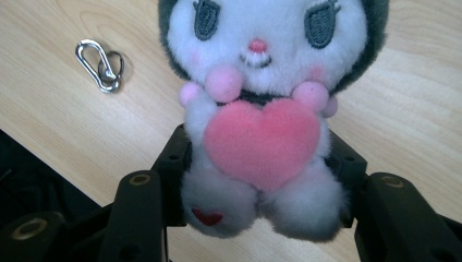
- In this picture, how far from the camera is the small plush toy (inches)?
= 2.7
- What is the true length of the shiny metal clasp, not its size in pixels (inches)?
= 1.8
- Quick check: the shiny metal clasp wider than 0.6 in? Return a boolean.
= true
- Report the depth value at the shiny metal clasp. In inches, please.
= 8.4
